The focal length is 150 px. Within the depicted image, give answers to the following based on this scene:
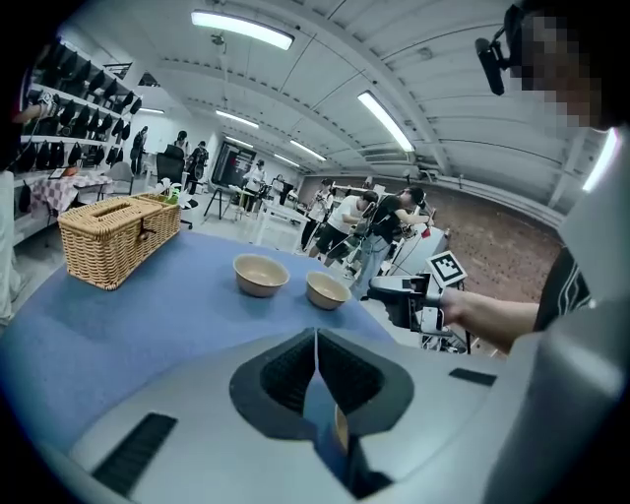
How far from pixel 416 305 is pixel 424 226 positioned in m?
2.416

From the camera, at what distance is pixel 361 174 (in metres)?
3.965

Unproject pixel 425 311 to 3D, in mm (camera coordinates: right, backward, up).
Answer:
(206, -223, -105)

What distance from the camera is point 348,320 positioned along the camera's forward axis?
332 millimetres

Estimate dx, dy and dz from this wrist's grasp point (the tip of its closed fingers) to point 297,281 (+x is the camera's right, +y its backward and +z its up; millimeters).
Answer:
(-50, -301, -23)

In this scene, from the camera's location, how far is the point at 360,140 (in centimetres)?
284.2

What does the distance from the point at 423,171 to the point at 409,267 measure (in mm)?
1871

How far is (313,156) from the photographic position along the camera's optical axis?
4461mm

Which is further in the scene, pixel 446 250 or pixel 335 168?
pixel 335 168

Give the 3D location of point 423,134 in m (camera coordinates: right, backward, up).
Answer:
(1.600, -1.494, 1.729)

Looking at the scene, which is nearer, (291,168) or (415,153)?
(415,153)

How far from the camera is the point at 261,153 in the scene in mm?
4439

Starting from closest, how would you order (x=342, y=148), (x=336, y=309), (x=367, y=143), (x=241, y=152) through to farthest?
(x=336, y=309)
(x=367, y=143)
(x=342, y=148)
(x=241, y=152)

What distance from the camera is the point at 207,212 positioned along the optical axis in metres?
2.760

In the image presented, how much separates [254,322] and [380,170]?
413.4 cm

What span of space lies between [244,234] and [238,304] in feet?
9.100

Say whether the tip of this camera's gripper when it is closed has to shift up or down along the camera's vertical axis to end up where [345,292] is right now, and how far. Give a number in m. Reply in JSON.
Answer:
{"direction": "down", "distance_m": 0.045}

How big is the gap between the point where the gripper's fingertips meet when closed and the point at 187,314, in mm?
206

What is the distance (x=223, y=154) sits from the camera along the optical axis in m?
4.114

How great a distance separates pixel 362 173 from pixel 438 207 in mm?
2411

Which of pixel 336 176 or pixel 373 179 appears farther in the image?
pixel 336 176

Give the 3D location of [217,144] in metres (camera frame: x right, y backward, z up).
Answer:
(-3.377, -3.996, 3.882)

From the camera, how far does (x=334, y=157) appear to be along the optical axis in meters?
4.267

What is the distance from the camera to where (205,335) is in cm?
16.1

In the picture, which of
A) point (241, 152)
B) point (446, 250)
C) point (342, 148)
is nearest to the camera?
point (446, 250)

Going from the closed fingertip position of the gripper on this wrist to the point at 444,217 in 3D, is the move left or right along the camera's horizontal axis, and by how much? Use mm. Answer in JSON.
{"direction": "right", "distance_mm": 2412}

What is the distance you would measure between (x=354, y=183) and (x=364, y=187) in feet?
3.050
